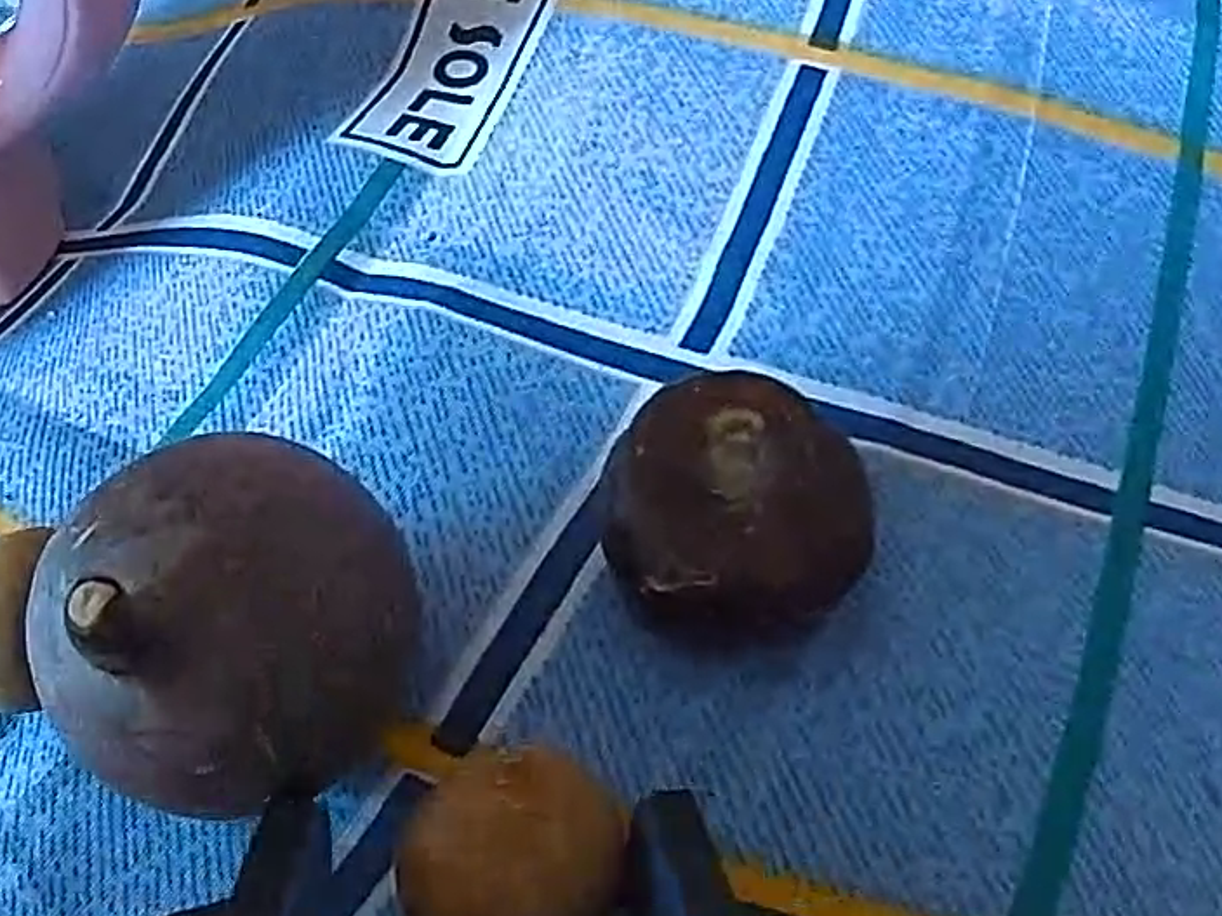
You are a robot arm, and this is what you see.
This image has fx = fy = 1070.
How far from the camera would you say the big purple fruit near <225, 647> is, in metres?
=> Close to 0.112 m.
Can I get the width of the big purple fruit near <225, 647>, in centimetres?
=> Close to 4.7 cm.
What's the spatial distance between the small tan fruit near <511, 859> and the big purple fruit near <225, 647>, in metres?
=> I get 0.038 m.
